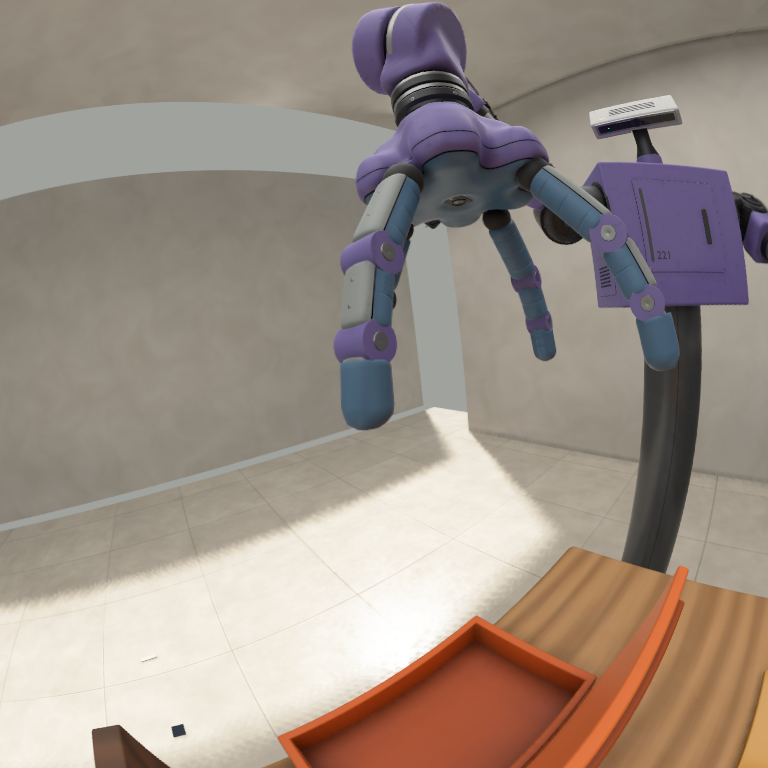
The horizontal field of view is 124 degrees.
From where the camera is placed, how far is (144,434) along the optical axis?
8.844 feet

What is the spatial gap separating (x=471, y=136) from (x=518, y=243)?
4.93 inches

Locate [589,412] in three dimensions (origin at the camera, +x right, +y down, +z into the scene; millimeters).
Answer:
(1526, 212, 2338)

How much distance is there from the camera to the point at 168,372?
2813 mm

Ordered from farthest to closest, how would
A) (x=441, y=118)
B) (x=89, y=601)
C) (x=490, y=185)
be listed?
(x=89, y=601) → (x=490, y=185) → (x=441, y=118)

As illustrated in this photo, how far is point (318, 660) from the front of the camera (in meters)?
1.007

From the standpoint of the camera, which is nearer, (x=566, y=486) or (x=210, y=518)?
(x=566, y=486)

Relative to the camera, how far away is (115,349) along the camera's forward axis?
8.193 ft

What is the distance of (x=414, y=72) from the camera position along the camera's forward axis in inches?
7.31

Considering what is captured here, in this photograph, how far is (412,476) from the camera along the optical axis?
2558 mm

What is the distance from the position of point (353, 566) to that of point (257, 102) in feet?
9.950

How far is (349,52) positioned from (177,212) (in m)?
2.139

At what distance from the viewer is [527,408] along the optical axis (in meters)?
2.798

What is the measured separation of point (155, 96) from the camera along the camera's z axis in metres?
1.433

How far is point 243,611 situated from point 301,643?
13.88 inches

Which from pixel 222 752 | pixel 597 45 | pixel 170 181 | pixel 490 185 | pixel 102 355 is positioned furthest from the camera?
pixel 170 181

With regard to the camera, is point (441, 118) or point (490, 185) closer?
point (441, 118)

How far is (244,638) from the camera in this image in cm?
110.6

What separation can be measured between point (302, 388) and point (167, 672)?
2.965m

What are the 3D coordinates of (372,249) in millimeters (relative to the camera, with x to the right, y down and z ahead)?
(-5, -57, 144)

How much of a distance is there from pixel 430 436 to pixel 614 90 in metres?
3.365

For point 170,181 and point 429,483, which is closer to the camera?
point 429,483

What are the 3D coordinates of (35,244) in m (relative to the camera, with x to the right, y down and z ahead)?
(-3.086, -1.235, 1.888)
